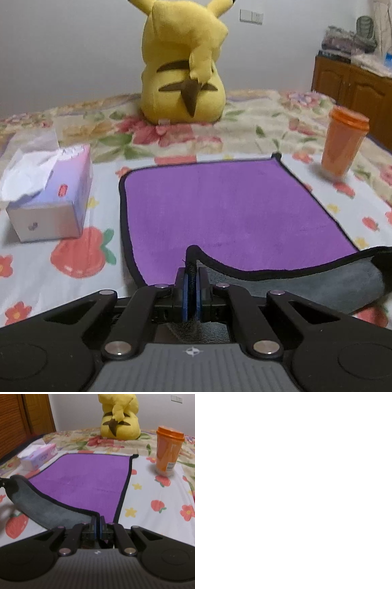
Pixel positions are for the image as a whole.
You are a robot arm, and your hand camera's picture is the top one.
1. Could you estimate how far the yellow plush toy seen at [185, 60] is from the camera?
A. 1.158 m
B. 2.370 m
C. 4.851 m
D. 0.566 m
D
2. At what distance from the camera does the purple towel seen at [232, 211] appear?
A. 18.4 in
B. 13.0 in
B
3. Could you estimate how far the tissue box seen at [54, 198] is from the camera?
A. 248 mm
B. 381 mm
A
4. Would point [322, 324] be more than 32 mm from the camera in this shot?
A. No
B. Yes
B
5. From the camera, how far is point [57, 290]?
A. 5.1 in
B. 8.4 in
B
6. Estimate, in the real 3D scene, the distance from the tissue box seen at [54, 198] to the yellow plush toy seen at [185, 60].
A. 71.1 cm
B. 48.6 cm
B
